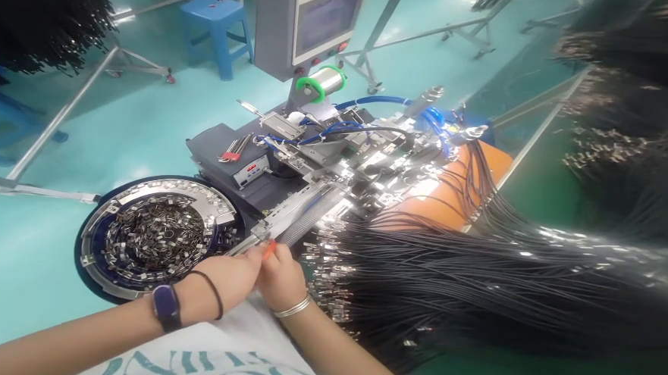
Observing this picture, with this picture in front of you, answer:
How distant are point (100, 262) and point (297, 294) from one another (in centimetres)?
34.2

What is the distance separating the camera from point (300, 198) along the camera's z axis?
0.519 metres

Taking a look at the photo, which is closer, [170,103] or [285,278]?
[285,278]

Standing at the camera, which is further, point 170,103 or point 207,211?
point 170,103

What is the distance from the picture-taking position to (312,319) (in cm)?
35.1

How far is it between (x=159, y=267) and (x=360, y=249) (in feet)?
1.294

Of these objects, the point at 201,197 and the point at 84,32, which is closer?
the point at 201,197

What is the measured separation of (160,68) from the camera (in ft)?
4.071

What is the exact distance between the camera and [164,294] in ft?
0.734

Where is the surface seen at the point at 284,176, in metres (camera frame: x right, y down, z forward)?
(-0.141, -0.043, 0.667)

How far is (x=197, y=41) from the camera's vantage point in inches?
49.15

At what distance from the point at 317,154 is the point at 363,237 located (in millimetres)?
251

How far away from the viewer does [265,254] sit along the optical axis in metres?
0.345

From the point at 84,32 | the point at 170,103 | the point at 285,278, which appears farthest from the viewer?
the point at 170,103

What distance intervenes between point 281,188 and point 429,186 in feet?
1.175

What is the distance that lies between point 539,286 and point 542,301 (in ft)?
0.091

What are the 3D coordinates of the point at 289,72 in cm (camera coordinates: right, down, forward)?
(-9.0, -32.0, 46.4)

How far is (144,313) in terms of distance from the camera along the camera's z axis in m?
0.202

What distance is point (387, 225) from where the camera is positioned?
0.560m

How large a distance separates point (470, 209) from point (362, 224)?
0.258m

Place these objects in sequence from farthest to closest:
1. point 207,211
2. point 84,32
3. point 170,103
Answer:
point 170,103 > point 84,32 > point 207,211

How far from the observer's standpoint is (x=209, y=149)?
531 millimetres

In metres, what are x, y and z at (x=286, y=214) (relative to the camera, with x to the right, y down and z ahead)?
(-0.101, 0.074, 0.494)
